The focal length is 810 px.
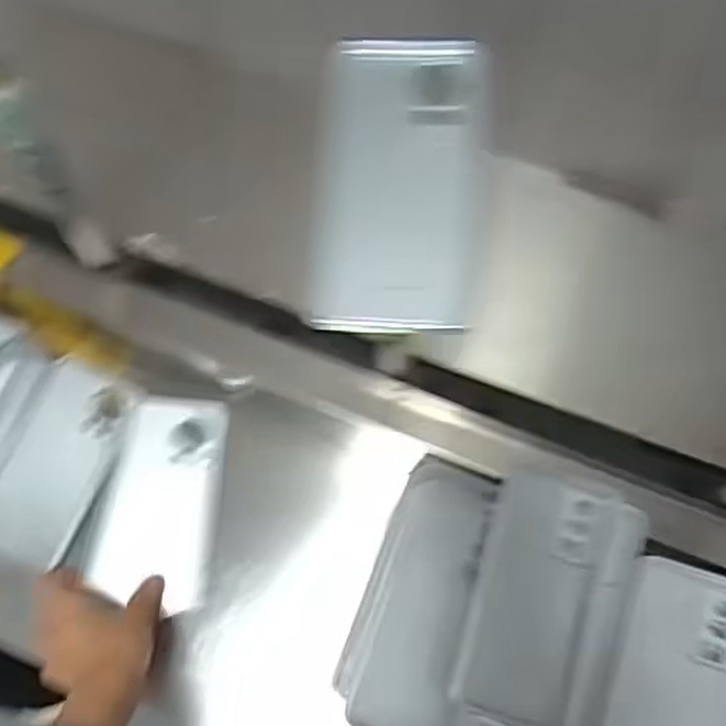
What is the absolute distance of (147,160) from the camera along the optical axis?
0.768m

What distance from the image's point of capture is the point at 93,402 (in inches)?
26.45

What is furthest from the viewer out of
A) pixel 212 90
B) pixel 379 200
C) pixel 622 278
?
pixel 212 90

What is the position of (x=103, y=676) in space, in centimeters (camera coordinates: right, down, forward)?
(-16.3, 19.7, 51.2)

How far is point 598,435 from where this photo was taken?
640 millimetres

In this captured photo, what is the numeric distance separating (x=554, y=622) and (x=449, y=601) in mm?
71

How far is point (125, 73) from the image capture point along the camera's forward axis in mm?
738

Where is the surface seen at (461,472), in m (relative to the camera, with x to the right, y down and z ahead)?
(0.068, 0.075, 0.561)

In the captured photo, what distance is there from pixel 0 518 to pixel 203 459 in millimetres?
162

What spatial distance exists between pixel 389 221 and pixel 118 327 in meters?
0.360

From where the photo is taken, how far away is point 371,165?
1.346 ft

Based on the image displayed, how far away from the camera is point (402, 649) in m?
0.516

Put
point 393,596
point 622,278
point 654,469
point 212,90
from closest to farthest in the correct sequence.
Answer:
1. point 393,596
2. point 654,469
3. point 622,278
4. point 212,90

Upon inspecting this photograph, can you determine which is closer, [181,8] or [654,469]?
[654,469]

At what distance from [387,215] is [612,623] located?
12.26 inches

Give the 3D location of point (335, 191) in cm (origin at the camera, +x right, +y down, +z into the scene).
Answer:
(-1.4, -8.7, 41.1)

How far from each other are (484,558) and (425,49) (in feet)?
1.057

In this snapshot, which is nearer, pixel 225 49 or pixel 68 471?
pixel 68 471

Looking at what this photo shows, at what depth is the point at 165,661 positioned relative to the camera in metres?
0.629

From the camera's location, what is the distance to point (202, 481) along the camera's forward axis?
671 mm

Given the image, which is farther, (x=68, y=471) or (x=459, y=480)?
(x=68, y=471)

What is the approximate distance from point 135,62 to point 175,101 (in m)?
0.049

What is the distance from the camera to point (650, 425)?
2.237 ft
